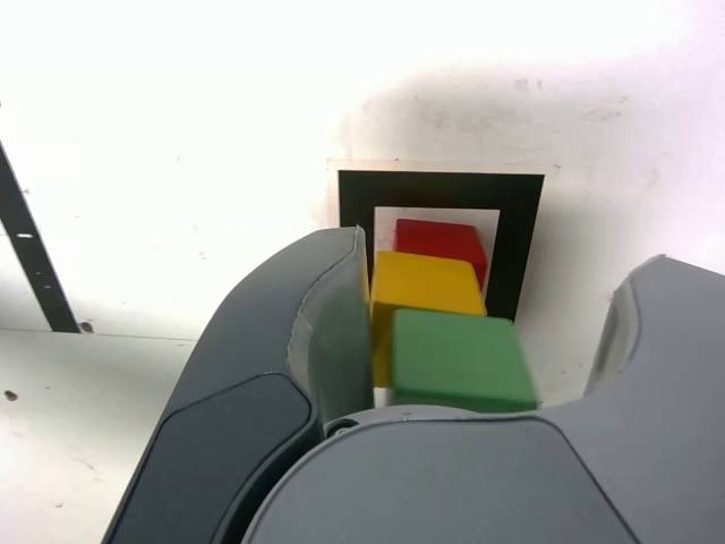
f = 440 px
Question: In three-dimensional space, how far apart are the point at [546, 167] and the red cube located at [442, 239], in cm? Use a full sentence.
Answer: The estimated distance from the red cube located at [442, 239] to the point at [546, 167] is 5.9 centimetres.

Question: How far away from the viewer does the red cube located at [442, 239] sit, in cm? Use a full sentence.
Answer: From the viewpoint of this photo, the red cube located at [442, 239] is 20.4 centimetres away.

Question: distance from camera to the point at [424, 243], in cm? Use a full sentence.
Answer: Looking through the camera, the point at [424, 243] is about 20.1 centimetres away.

